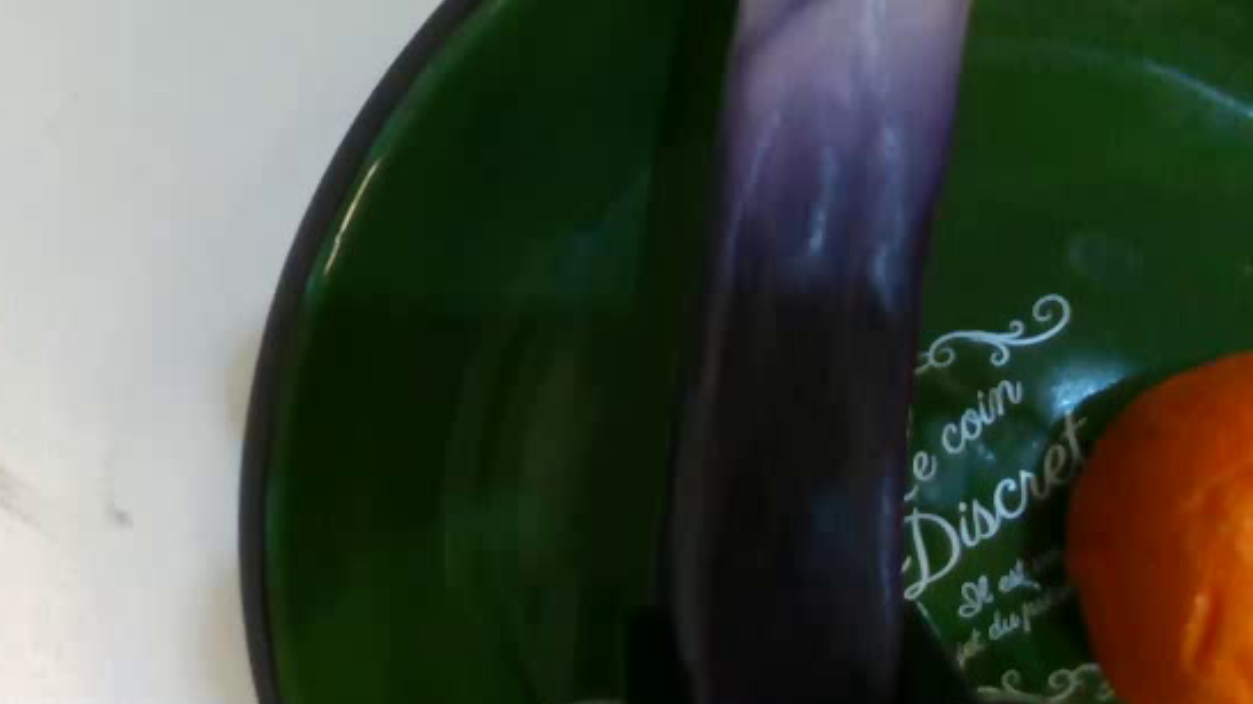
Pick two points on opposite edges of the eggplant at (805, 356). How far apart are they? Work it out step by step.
True size: about 2.5 cm
Endpoints: (707, 346), (913, 369)
Size in the image = sqrt((913 - 707)^2 + (369 - 346)^2) = 207 px
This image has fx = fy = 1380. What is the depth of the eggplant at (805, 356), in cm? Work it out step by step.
Depth = focal length * true size / size in the image = 1380 * 2.5 / 207 = 16.7 cm
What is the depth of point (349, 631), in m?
0.222
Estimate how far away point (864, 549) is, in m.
0.166
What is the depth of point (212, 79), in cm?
23.9
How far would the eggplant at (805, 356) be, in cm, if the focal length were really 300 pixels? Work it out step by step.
Depth = focal length * true size / size in the image = 300 * 2.5 / 207 = 3.6 cm
